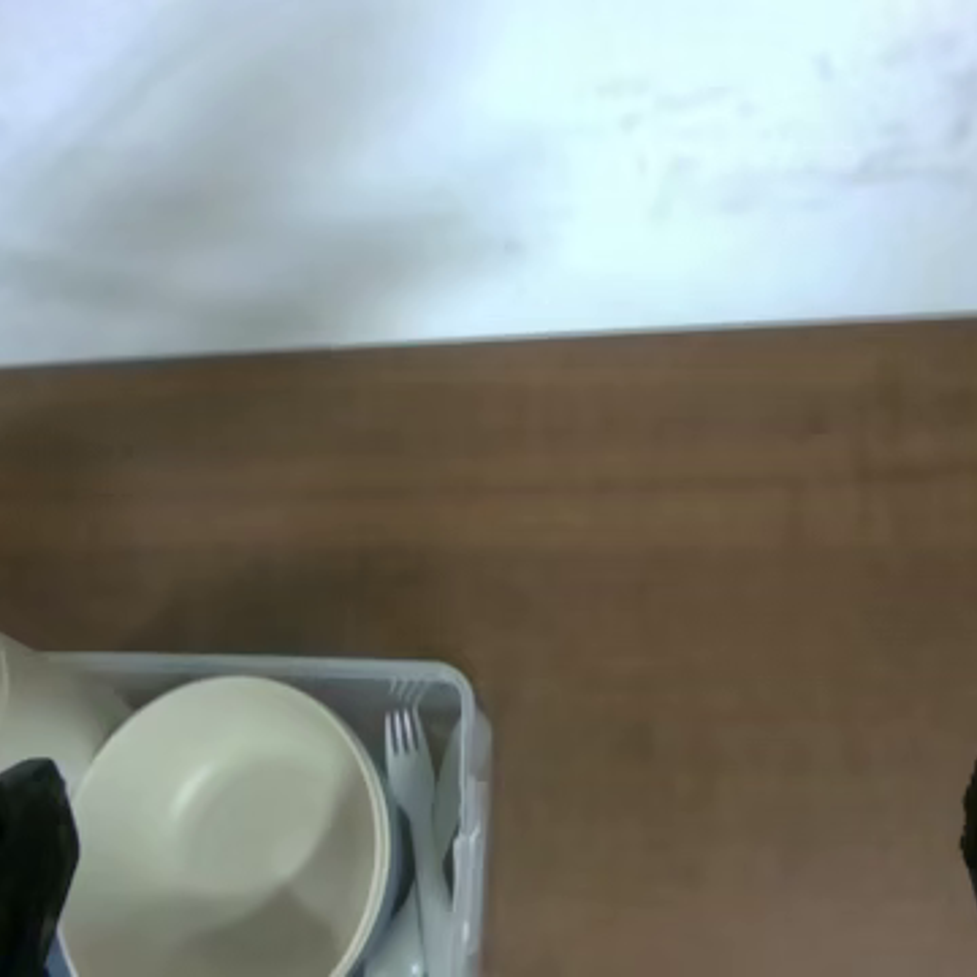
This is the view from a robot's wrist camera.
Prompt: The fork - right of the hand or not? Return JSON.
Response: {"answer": false}

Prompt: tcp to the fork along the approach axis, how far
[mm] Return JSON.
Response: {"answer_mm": 325}

